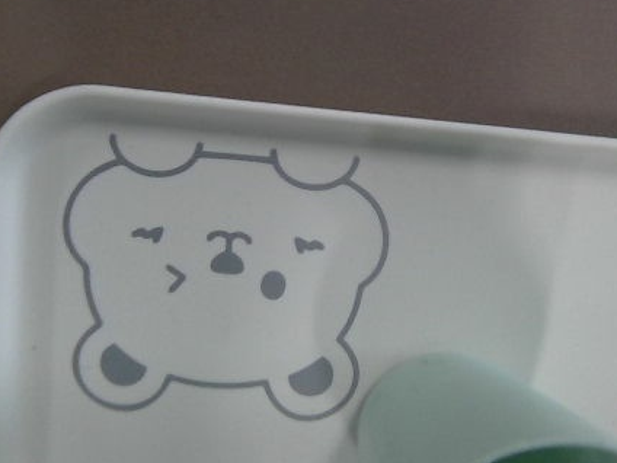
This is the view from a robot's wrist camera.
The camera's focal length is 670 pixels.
Query: Where along the depth axis is the surface at 28,428, counting from the camera in cm? Round it.
Result: 21 centimeters
Query: Depth reading at the surface at 549,117 in cm? Round it.
Result: 22 centimeters
Query: Find the real distance, not the image one, between the surface at 485,315 and the surface at 122,302. (in cm) Round it.
Result: 12 centimeters
Query: Find the distance between the surface at 122,302 and the camera. (in cm) Round it.
Result: 21 centimeters
Query: Depth to the surface at 306,312, please. (in cm) Round it.
Result: 22 centimeters
Query: From the camera, how far is the surface at 485,315 in cm? Round it.
Result: 23 centimeters
Query: Estimate how far from the lens the surface at 85,239 is. (in cm) Round it.
Result: 21 centimeters
